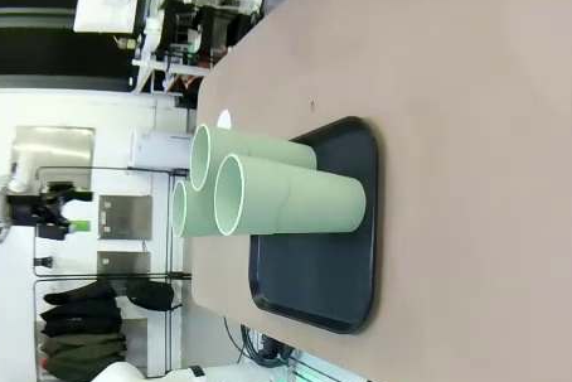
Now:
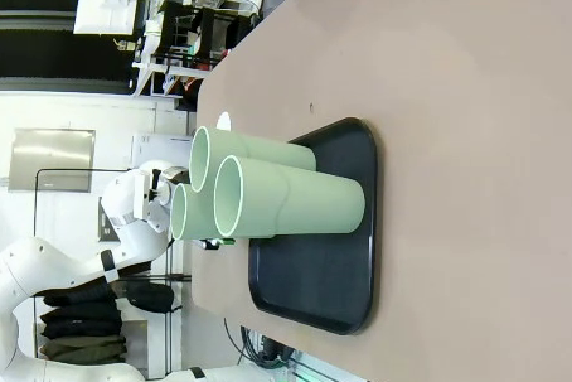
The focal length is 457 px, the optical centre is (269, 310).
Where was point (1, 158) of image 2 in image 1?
[1, 155]
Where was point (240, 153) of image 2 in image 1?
[240, 151]
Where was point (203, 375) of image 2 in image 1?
[203, 373]
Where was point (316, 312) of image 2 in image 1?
[317, 311]
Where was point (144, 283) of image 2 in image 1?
[144, 281]
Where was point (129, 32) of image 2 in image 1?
[129, 29]
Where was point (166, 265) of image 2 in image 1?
[166, 263]
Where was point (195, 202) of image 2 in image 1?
[196, 200]
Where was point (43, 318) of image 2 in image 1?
[43, 315]
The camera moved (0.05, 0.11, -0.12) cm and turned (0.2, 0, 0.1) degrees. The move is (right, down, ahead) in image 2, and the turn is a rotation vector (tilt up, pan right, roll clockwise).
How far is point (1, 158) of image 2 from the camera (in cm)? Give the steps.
Match in image 1: (1, 155)
Lens distortion: too large to triangulate
Depth by eye ~ 365.6 cm
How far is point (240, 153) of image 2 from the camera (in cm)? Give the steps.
Match in image 1: (240, 151)
Lens distortion: too large to triangulate
Depth by eye ~ 54.8 cm
